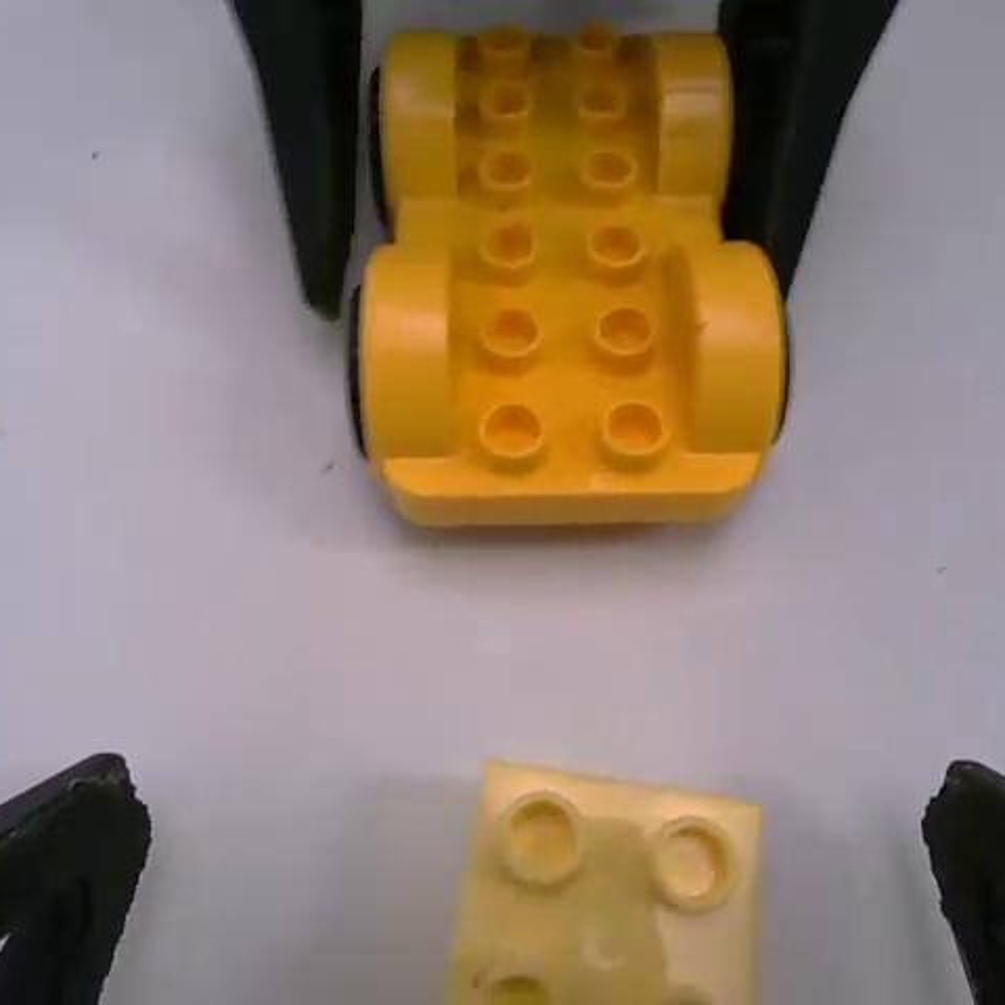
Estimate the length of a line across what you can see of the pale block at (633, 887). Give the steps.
Real size ≈ 3.3 cm
Edges: (460, 883), (759, 890)
Size in the image = √((759 - 460)² + (890 - 883)²) = 299 px
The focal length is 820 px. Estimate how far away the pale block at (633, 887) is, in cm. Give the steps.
Depth = focal length × real size / size in the image = 820 × 3.3 / 299 = 9.1 cm
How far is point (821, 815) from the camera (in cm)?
11.1
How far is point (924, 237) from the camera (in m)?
0.158
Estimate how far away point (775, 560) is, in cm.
12.7
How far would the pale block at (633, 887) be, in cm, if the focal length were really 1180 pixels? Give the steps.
Depth = focal length × real size / size in the image = 1180 × 3.3 / 299 = 13.0 cm
